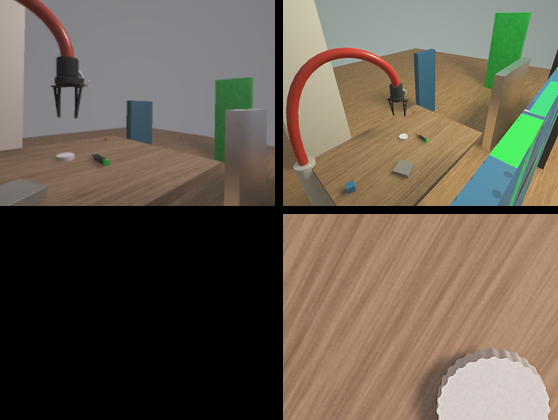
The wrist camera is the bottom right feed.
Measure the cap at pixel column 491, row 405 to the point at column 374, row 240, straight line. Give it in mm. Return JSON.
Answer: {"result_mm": 87}
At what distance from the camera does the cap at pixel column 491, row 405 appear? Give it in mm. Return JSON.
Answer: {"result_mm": 230}
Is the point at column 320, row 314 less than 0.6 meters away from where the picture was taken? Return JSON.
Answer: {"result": true}
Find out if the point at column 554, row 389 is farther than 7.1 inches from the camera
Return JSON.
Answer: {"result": true}
